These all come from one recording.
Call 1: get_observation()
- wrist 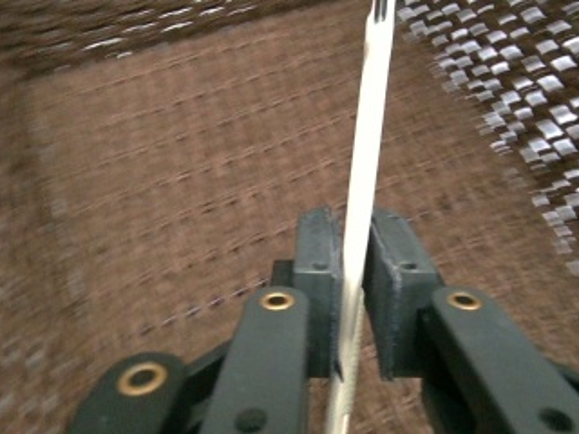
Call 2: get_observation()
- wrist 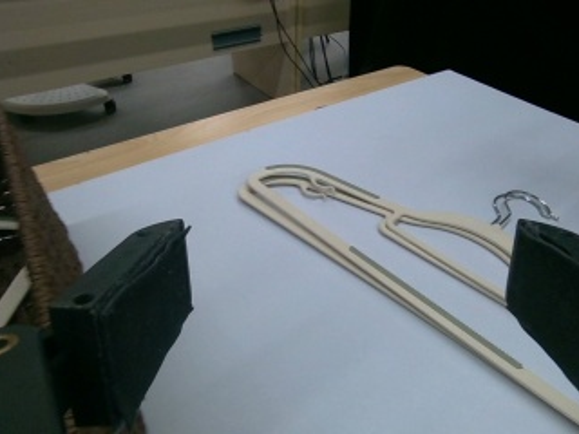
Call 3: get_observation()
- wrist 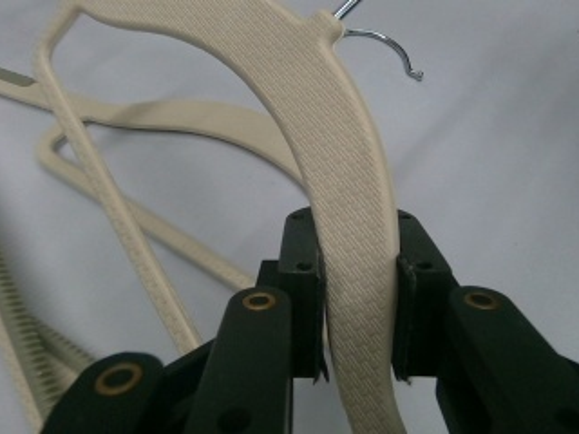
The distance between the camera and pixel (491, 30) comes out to 21.2 centimeters.
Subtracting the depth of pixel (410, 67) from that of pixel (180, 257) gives -5.0 centimeters.
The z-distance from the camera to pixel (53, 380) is 10.0 centimeters.
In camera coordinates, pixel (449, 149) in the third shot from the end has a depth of 23.1 centimeters.
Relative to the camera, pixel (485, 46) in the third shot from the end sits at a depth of 21.6 centimeters.
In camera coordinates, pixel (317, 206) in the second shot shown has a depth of 38.4 centimeters.
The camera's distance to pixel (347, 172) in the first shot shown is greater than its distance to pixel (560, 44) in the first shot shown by 5.4 centimeters.
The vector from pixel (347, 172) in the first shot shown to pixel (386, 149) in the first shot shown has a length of 2.9 centimeters.
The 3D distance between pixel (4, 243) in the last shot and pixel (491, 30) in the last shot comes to 25.1 centimeters.
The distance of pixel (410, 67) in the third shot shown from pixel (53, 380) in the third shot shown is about 19.0 centimeters.
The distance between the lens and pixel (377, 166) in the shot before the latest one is 43.6 centimeters.
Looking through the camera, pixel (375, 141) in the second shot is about 47.7 centimeters away.
